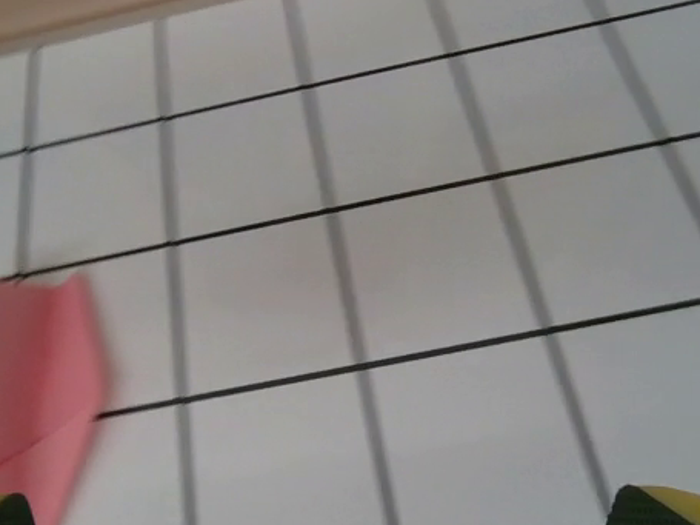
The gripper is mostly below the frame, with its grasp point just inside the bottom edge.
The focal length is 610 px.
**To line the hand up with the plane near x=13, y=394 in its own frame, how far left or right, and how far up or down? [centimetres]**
left: 16.6, down: 12.4

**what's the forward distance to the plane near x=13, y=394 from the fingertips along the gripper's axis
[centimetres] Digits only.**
20.7

